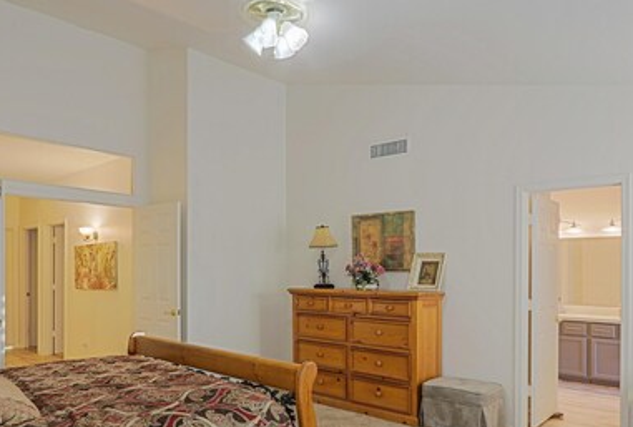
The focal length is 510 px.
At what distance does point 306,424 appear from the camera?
2.33 metres

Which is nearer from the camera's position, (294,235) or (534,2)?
(534,2)

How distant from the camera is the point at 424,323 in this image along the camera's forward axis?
4.41 metres

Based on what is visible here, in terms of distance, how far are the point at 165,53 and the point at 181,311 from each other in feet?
8.50

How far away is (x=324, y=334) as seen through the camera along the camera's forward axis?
494 cm

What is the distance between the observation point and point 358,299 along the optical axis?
15.4ft

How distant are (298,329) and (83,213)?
385cm

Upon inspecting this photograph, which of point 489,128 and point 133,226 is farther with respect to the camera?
point 133,226

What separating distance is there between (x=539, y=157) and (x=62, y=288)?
7.18m

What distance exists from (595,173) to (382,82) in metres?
2.15

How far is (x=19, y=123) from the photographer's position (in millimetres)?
4576

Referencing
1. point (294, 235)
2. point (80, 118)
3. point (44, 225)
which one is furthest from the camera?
point (44, 225)

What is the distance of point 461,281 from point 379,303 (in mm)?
767

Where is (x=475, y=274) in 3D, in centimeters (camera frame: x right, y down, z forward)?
(142, 56, 451)

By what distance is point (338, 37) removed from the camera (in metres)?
4.22

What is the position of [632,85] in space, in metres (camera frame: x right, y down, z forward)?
(2.31, -0.92, 3.82)

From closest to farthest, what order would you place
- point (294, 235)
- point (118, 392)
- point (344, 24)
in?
point (118, 392) → point (344, 24) → point (294, 235)

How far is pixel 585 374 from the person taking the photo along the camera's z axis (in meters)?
5.87

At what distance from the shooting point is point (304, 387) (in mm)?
2325

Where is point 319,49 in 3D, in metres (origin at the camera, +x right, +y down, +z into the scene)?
(0.03, -1.38, 4.56)

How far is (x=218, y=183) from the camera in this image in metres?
5.39

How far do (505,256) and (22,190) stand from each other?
13.7ft
